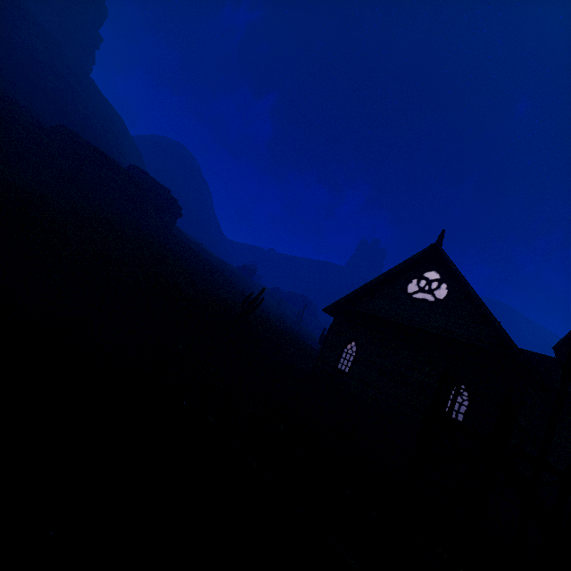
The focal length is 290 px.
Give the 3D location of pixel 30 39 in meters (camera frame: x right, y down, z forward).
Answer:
(-37.47, -36.16, 42.00)

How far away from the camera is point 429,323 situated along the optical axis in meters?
14.6

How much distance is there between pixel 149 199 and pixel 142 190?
1.32 metres

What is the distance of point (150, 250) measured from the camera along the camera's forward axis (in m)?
22.8

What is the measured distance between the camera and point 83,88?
50.4 meters

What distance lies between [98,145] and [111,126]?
1167 centimetres

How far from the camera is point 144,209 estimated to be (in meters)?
35.5

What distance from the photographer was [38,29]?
4412 cm

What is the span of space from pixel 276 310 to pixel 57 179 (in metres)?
39.8

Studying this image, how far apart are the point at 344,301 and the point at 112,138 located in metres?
58.6

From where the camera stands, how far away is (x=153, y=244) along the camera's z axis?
25.8m

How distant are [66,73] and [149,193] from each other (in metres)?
31.1

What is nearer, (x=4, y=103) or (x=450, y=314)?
(x=450, y=314)

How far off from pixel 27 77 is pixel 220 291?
4212 centimetres

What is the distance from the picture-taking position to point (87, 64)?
2234 inches

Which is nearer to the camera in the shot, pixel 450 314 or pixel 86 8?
pixel 450 314

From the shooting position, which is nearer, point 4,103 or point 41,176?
point 41,176

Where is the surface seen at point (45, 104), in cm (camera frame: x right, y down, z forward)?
(-3348, -2525, 3991)

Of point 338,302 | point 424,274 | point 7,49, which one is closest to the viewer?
point 424,274

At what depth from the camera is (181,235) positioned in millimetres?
49219

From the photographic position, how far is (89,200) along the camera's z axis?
25234 millimetres

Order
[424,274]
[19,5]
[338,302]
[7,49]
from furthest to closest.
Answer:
[19,5]
[7,49]
[338,302]
[424,274]

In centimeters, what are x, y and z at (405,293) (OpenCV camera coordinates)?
(676, 43, 1609)
